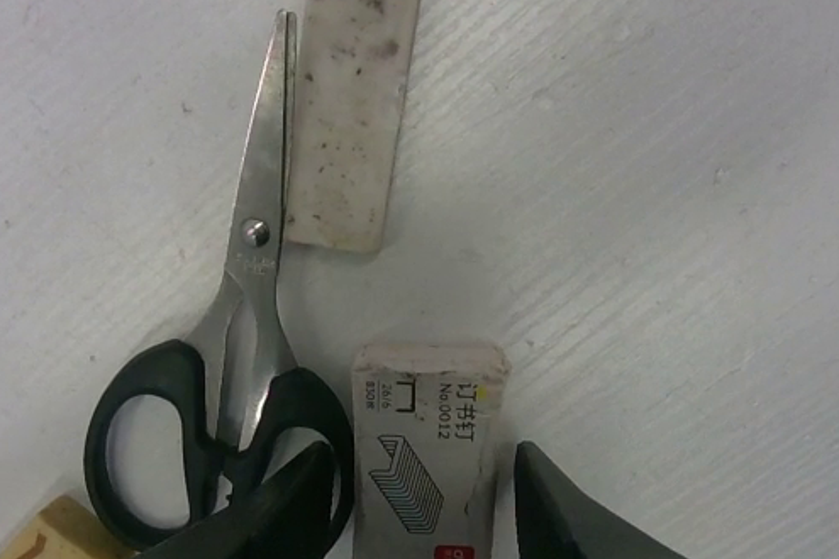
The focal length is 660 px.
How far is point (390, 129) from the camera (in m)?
0.126
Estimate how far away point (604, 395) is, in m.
0.153
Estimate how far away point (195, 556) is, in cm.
8.5
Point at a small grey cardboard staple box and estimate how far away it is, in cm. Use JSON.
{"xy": [426, 400], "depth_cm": 13.0}
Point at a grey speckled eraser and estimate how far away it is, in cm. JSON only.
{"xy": [361, 14], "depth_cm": 12.1}
